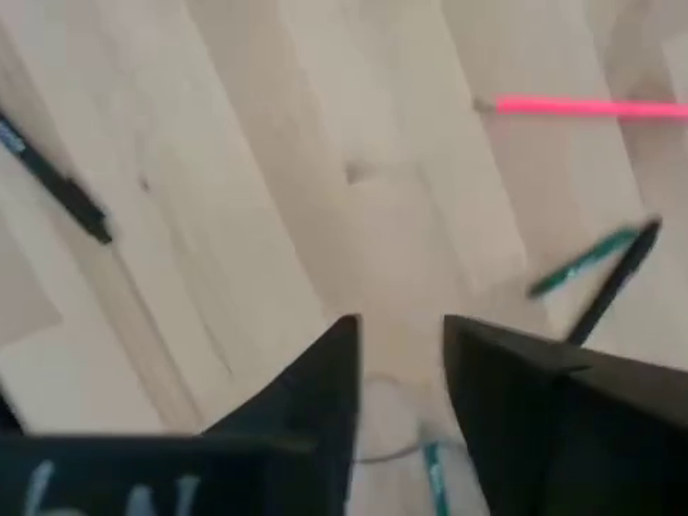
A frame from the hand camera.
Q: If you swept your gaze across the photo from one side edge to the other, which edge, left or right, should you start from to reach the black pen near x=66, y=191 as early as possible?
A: left
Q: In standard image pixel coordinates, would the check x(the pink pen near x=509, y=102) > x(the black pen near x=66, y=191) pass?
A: yes
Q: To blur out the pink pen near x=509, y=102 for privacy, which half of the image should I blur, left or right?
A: right
